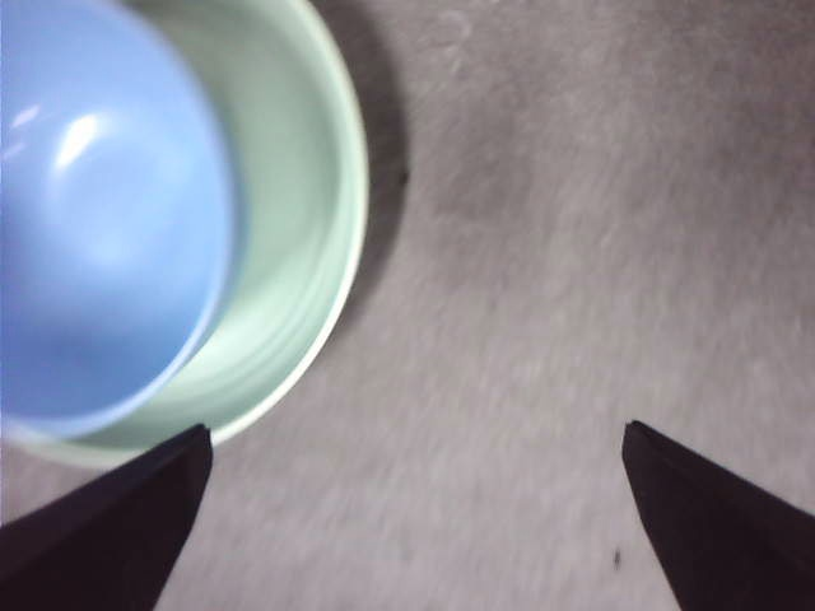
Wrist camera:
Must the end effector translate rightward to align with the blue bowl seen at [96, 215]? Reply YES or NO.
NO
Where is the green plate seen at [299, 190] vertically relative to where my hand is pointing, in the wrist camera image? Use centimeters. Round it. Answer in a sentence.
Go 3 cm up.
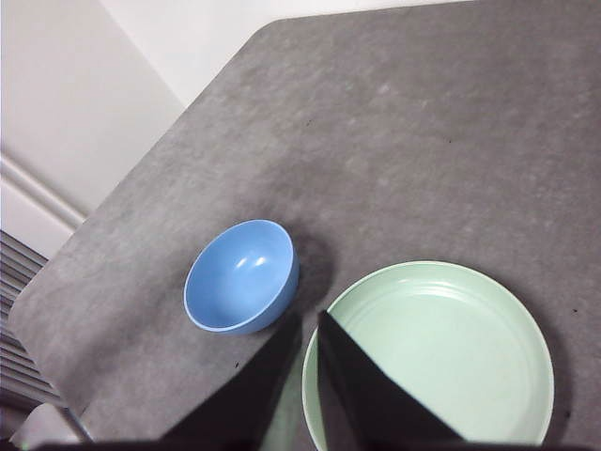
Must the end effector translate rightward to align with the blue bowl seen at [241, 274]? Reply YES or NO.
NO
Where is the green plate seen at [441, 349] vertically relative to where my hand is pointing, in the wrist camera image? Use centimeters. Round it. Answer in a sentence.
Go 16 cm down.
